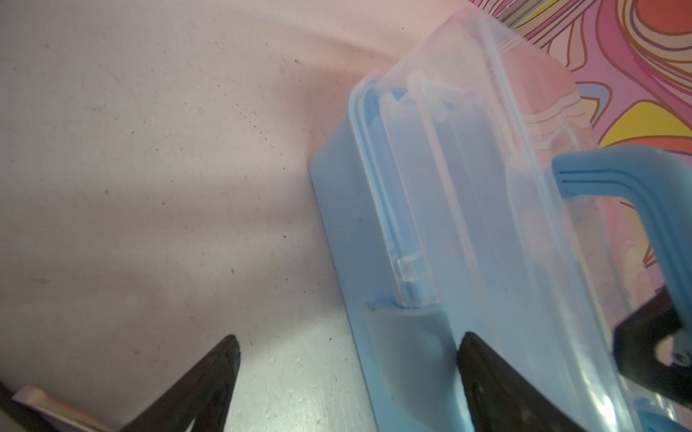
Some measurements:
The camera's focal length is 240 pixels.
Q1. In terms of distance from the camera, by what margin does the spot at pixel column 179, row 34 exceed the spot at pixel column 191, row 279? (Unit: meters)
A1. Approximately 0.025 m

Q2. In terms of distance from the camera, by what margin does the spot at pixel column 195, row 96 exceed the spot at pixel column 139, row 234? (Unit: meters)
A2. Approximately 0.029 m

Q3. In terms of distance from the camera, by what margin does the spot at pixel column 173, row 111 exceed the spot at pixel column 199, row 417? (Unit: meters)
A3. Approximately 0.065 m

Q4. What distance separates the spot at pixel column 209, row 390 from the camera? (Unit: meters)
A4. Approximately 0.074 m

